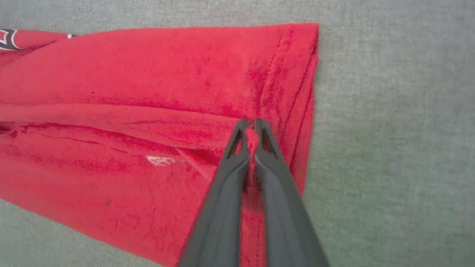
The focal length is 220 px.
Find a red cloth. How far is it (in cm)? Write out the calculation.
Position in the image: (101, 112)
Edges: (136, 254), (138, 29)
Size in pixels = sqrt((138 - 136)^2 + (254 - 29)^2) = 225 px
Physical size: about 14.3 cm
Depth = focal length * physical size / size in pixels = 220 * 14.3 / 225 = 14.0 cm
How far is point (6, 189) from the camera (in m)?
0.169
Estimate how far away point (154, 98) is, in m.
0.136
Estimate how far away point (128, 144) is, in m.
0.141
